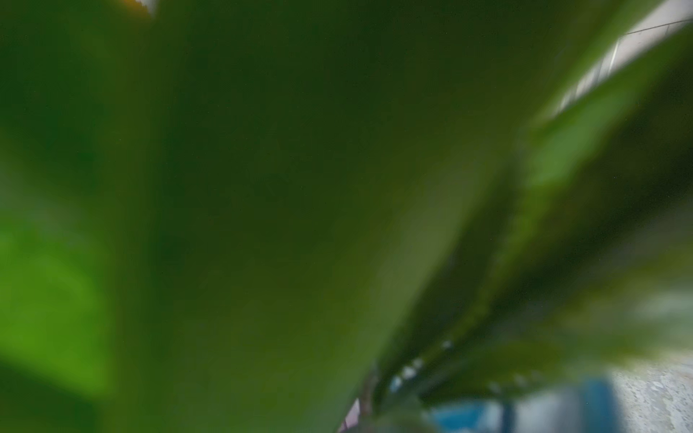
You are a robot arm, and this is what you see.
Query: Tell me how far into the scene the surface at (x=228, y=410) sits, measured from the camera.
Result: roughly 0.069 m
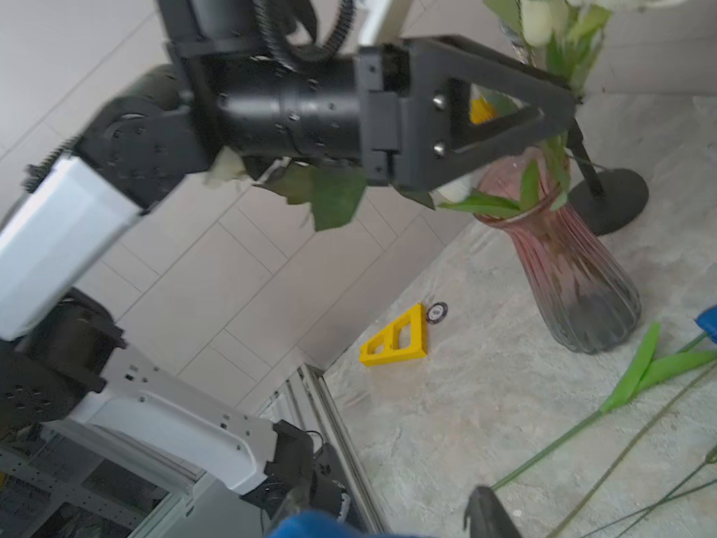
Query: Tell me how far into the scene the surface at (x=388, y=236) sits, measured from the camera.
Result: roughly 0.854 m
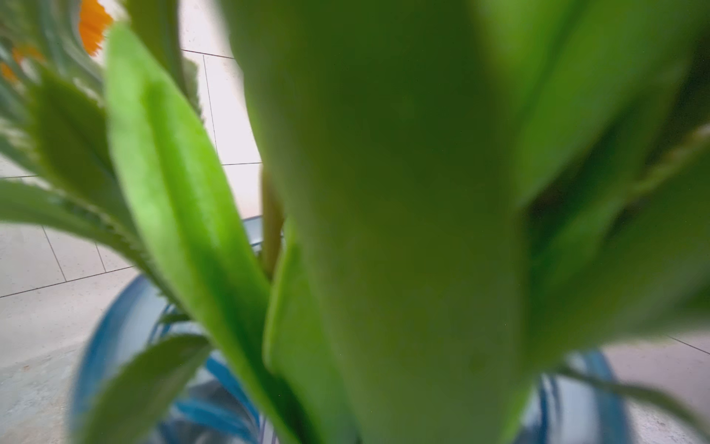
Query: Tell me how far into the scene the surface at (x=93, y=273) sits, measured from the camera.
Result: roughly 0.314 m
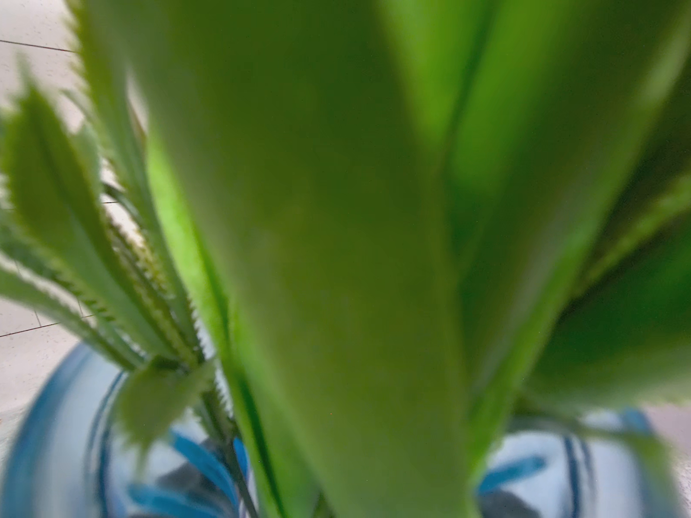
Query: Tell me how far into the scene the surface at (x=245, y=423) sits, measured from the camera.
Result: roughly 0.077 m
